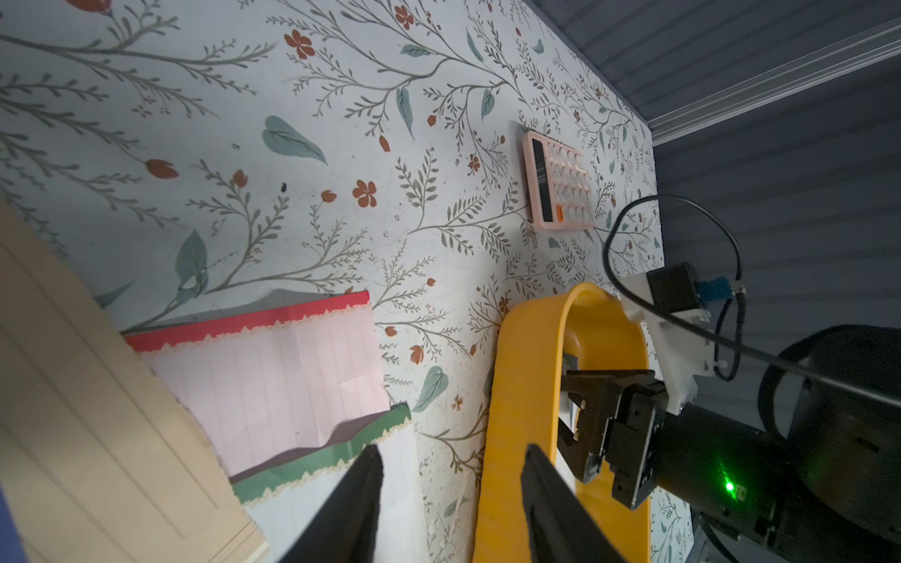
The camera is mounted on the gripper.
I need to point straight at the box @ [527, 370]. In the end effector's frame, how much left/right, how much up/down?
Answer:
right 52 millimetres, down 58 millimetres
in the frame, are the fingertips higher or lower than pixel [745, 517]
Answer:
higher
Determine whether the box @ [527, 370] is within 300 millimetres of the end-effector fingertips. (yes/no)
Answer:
yes
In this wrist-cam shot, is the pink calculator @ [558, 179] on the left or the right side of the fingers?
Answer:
right
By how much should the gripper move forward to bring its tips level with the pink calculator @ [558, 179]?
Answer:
265 millimetres
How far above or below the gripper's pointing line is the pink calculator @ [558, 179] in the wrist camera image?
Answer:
up 30 millimetres
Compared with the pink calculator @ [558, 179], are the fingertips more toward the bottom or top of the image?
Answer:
bottom
